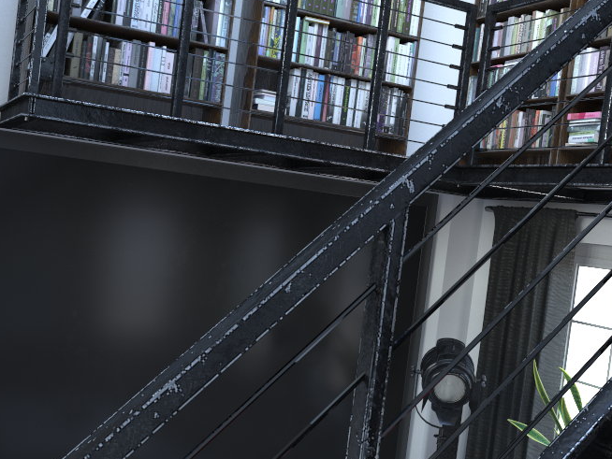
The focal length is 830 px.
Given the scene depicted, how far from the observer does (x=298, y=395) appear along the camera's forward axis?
521cm

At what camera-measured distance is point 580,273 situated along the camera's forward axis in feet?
16.5

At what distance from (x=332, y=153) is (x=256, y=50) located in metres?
0.85

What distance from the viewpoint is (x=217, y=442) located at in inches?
196

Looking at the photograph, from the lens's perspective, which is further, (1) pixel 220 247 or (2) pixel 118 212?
(1) pixel 220 247

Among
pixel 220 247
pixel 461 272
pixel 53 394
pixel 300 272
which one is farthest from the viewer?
pixel 461 272

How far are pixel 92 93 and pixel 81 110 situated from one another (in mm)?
949

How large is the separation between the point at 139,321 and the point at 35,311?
59 cm

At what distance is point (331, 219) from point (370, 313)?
14.1ft

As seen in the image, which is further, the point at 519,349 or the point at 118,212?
the point at 519,349

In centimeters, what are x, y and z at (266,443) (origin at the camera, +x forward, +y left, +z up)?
(512, 25, -133)

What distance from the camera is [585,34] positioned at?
105 centimetres

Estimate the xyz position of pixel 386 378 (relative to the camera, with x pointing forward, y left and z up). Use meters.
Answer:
(0.94, -0.09, -0.17)

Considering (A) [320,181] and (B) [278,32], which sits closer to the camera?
(B) [278,32]

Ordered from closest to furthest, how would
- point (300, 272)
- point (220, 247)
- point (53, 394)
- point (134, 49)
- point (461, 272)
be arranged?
1. point (300, 272)
2. point (134, 49)
3. point (53, 394)
4. point (220, 247)
5. point (461, 272)

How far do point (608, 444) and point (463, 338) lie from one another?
181 inches

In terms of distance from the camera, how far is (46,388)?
447 centimetres

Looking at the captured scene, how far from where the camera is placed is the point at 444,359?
15.0 feet

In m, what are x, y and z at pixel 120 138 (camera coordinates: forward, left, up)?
(4.39, 0.99, 0.48)

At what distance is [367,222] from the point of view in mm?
919

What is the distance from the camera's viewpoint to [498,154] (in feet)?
17.4

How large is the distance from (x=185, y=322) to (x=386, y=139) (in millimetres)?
1662

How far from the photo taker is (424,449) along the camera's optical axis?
218 inches
